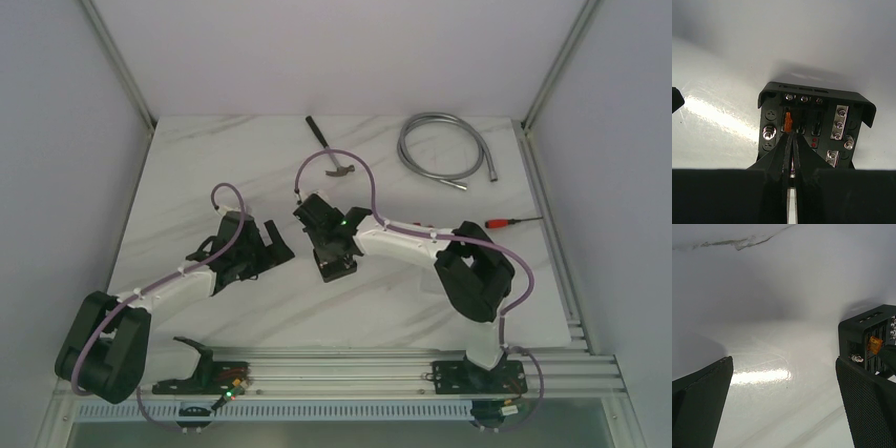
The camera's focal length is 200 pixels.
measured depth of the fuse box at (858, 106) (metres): 0.158
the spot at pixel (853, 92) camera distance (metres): 0.172
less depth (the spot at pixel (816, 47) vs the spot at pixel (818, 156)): spot at pixel (818, 156)
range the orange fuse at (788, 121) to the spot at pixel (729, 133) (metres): 0.069
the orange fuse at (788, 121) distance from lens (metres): 0.157
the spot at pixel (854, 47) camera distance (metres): 0.160
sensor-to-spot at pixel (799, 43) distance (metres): 0.161
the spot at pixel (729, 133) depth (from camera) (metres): 0.195
